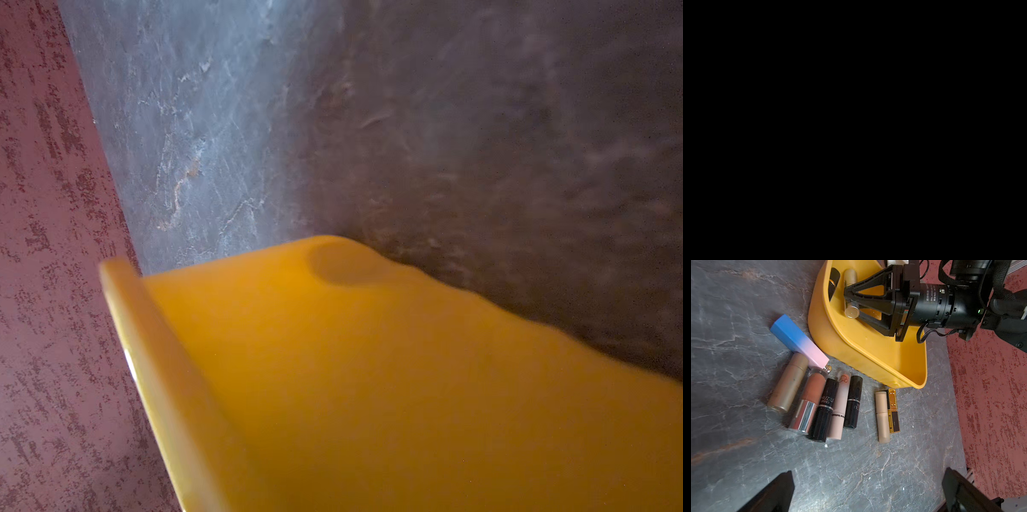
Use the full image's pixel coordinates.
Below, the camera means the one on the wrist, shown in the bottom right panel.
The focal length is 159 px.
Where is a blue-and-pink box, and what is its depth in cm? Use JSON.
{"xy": [798, 339], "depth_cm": 18.6}
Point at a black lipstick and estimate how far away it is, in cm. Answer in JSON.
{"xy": [833, 281], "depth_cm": 24.0}
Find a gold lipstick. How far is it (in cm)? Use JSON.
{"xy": [851, 276], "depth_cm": 25.7}
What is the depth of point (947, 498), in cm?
9.3
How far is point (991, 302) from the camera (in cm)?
19.7
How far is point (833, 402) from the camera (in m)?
0.206
